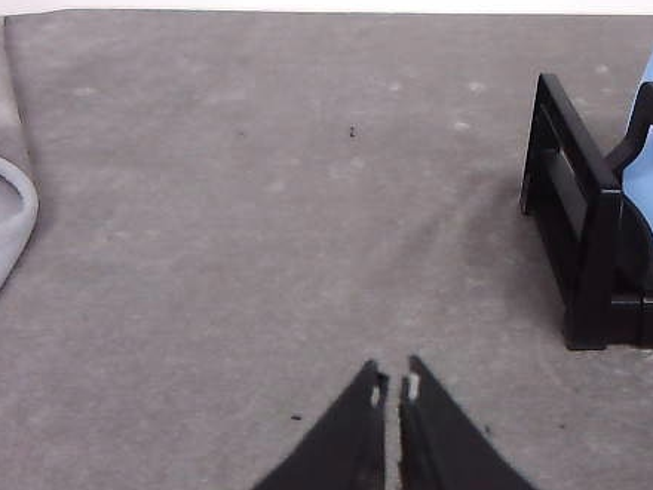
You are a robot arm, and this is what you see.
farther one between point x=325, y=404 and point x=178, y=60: point x=178, y=60
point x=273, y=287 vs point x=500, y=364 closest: point x=500, y=364
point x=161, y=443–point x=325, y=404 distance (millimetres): 62
